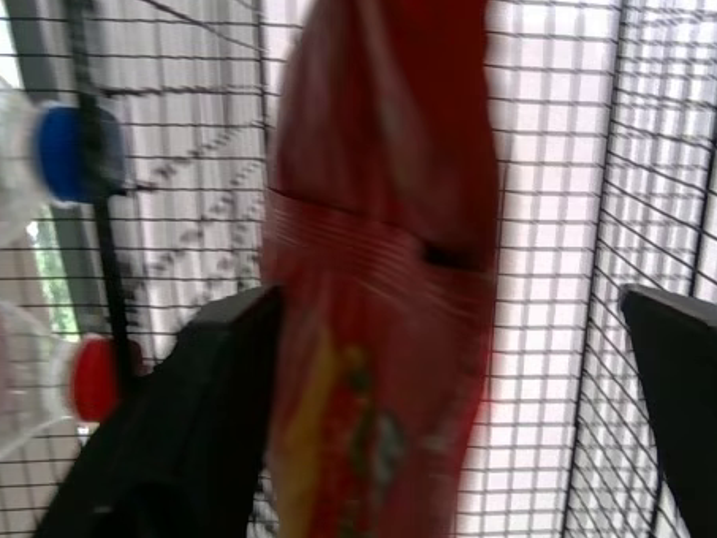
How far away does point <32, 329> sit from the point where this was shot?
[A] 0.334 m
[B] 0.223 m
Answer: [B] 0.223 m
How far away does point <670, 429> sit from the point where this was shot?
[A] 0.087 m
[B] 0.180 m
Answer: [A] 0.087 m
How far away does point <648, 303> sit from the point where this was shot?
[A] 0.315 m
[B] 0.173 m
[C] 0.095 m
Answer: [C] 0.095 m
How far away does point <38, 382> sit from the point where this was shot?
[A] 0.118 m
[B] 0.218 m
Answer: [B] 0.218 m
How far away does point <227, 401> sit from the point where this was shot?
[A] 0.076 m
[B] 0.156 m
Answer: [A] 0.076 m
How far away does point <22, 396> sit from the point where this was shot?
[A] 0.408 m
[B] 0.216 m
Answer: [B] 0.216 m
